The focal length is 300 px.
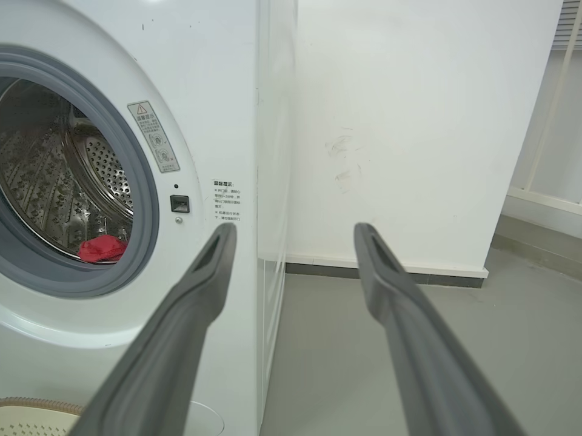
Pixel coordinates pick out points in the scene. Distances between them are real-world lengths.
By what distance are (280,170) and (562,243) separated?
56.77 inches

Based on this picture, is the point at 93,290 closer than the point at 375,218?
Yes

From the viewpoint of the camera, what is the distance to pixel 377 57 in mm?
804

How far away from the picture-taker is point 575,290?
104.0 cm

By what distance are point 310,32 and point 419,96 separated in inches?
13.72

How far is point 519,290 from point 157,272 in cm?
119.1

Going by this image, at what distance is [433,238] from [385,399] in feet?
1.769

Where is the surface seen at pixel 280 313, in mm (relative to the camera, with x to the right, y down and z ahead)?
(-30, 284, 894)

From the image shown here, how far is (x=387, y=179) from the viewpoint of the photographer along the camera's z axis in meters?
0.931

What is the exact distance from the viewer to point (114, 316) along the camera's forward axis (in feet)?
1.509

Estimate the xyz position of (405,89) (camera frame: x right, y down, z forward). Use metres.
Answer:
(0.320, -0.360, 0.828)

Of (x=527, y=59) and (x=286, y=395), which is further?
(x=527, y=59)

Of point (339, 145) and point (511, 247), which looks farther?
point (511, 247)

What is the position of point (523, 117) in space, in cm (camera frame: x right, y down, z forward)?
(65.9, -28.5, 82.9)

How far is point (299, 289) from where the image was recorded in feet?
3.333

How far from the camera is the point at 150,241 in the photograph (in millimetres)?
398

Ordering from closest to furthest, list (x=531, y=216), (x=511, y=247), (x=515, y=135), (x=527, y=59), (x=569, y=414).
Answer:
(x=569, y=414) → (x=527, y=59) → (x=515, y=135) → (x=511, y=247) → (x=531, y=216)

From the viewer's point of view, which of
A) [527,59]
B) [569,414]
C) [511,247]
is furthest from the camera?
[511,247]

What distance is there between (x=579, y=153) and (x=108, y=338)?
1777mm

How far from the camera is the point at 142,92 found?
0.321 m

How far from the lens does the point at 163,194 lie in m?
0.369

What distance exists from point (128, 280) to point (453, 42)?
928 mm

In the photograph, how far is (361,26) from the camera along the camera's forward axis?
77.7 centimetres
